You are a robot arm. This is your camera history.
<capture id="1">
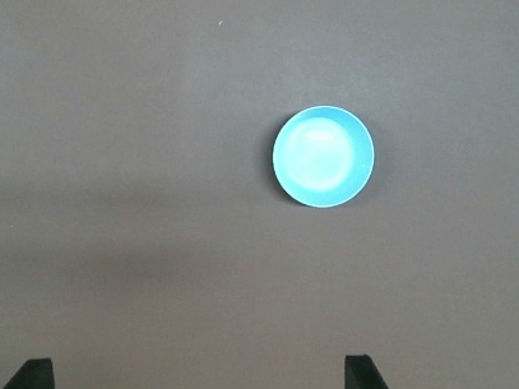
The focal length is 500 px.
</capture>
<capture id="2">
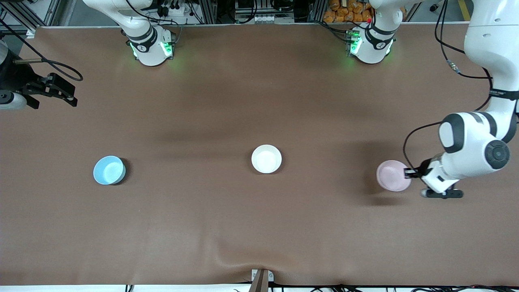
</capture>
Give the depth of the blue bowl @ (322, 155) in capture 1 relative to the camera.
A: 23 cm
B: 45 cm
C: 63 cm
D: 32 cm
C
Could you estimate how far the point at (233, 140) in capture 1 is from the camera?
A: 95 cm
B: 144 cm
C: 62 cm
C
